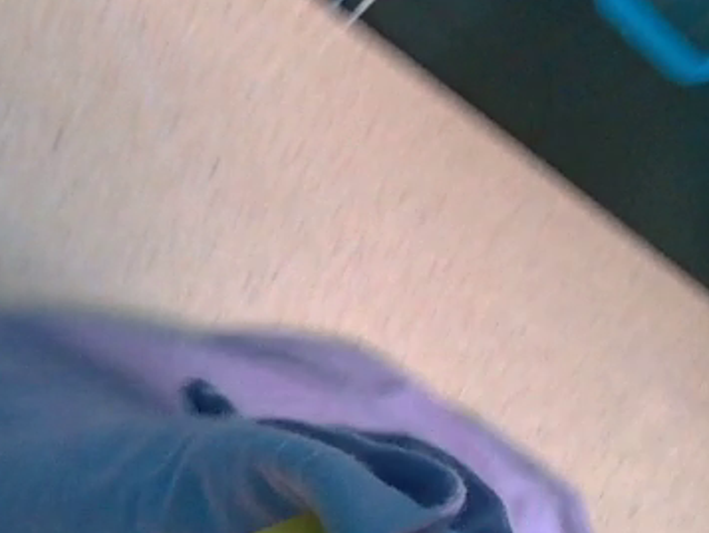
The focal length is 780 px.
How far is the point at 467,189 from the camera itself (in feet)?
2.032

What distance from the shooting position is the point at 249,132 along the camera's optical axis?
19.40 inches

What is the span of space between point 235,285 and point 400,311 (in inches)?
4.96

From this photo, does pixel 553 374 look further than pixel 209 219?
Yes

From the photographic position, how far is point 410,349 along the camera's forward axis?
0.507 meters

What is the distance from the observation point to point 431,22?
60.8 cm

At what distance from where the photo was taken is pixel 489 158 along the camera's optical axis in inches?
25.95

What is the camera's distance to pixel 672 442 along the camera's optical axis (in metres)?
0.662

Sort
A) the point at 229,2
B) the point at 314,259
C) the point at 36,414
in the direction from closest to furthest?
the point at 36,414 → the point at 314,259 → the point at 229,2

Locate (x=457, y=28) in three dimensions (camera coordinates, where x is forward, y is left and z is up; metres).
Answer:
(0.610, -0.081, 0.186)

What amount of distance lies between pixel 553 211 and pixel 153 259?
1.303 ft

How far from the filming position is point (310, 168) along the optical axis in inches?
20.29

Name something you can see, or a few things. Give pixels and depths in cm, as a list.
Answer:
- t-shirt (356, 496): 8.1 cm

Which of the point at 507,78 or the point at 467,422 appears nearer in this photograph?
the point at 467,422

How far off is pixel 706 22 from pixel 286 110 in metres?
0.319

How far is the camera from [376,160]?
0.562m

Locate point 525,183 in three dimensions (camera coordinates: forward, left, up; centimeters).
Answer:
(67.8, -14.8, 7.2)

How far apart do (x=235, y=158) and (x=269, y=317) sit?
0.104 meters
